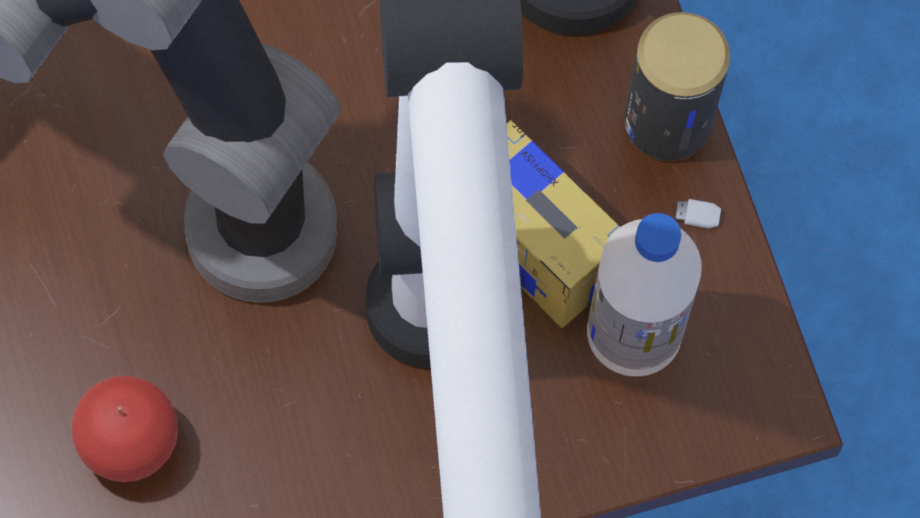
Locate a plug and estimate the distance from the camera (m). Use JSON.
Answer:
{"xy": [698, 214], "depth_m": 2.101}

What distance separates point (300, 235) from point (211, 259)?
0.066 meters

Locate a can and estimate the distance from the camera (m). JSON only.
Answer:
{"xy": [675, 85], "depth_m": 2.012}

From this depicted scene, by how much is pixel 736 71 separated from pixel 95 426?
106.3 centimetres

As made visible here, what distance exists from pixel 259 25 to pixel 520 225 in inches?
11.18

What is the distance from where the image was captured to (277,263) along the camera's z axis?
2046mm

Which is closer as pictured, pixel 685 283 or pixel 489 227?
pixel 489 227

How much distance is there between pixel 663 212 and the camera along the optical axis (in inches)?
83.01

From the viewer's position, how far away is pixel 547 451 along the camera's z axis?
2.037m

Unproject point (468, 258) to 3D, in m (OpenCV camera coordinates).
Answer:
(0.005, 0.000, 1.542)

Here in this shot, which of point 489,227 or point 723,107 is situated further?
point 723,107

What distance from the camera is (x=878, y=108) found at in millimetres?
2829

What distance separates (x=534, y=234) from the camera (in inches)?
79.29

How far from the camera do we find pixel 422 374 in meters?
2.056

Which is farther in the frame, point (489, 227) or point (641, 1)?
point (641, 1)

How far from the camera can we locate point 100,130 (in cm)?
211.9

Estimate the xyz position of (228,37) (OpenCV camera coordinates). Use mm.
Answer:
(-146, -140, 1798)

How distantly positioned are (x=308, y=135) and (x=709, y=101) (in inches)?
12.23

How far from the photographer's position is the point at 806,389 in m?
2.060
